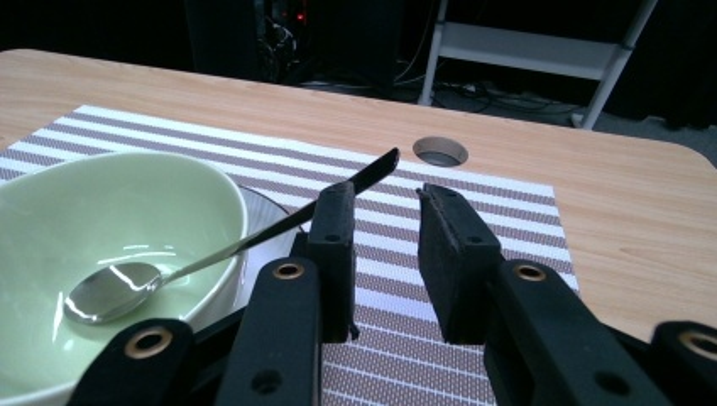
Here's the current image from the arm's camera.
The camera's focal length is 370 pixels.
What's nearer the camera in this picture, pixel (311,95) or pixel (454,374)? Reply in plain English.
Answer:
Pixel (454,374) is nearer.
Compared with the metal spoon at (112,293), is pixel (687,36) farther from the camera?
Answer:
Yes.
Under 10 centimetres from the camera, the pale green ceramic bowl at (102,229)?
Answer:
No.
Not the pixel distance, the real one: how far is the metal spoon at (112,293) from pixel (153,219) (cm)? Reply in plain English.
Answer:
Close to 4.3 centimetres.
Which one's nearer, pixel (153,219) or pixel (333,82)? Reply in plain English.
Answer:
The nearer one is pixel (153,219).
